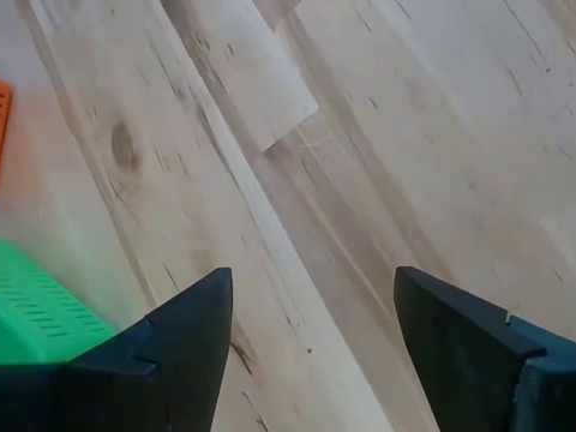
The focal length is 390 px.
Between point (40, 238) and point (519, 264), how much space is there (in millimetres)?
277

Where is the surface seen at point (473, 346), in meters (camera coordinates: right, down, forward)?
(0.034, 0.024, 0.071)

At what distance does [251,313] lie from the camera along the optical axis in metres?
0.189

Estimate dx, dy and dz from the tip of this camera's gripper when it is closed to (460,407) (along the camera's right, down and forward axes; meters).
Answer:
(0.023, 0.018, -0.034)

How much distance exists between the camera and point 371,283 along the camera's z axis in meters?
0.165

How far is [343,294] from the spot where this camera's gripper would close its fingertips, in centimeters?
6.5

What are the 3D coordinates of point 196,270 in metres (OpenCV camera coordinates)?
(-0.048, 0.029, 0.204)

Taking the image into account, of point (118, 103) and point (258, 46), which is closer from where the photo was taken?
point (258, 46)

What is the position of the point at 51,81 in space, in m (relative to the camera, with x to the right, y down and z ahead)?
(-0.160, -0.091, 0.262)

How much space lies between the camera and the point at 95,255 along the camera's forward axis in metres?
0.236

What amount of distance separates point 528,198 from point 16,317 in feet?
0.748

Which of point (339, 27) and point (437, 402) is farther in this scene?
point (339, 27)

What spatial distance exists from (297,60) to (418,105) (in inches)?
2.42

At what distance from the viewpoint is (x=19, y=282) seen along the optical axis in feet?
0.717

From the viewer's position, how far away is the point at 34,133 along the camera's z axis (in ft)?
0.877

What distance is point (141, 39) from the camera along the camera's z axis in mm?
228

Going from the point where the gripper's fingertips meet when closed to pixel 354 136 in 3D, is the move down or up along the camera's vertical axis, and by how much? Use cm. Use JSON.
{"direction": "up", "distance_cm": 5.4}

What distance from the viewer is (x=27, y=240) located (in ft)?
0.870

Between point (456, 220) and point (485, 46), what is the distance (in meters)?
0.068

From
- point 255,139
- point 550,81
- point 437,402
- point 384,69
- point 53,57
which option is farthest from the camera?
point 53,57

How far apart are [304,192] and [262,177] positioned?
0.077 feet

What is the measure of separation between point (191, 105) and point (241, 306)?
0.360ft

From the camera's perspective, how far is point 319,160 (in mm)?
178

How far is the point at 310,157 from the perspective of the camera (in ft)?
0.589

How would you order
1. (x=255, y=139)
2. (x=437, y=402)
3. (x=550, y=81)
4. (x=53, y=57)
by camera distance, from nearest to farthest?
(x=437, y=402) < (x=550, y=81) < (x=255, y=139) < (x=53, y=57)

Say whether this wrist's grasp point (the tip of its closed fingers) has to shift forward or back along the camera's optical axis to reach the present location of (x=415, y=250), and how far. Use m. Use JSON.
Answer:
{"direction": "forward", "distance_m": 0.049}

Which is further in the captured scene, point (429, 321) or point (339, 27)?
point (339, 27)
